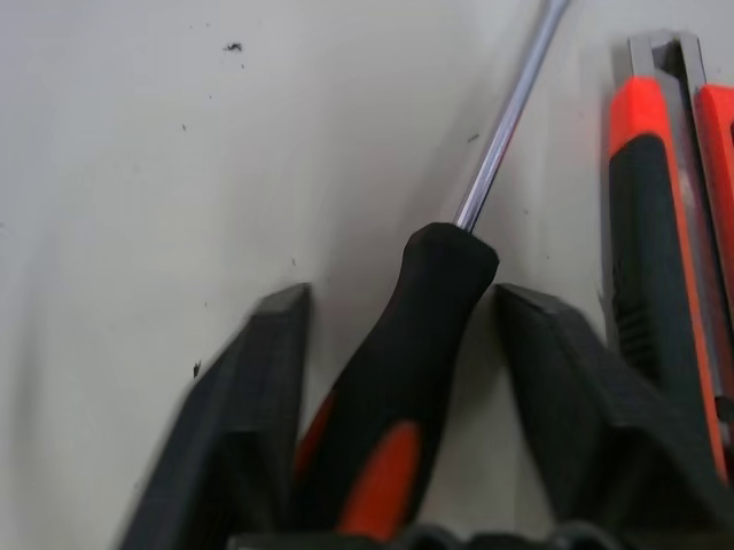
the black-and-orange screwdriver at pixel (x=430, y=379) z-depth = 3.2 inches
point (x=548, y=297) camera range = 3.8 inches
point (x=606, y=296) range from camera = 3.8 inches
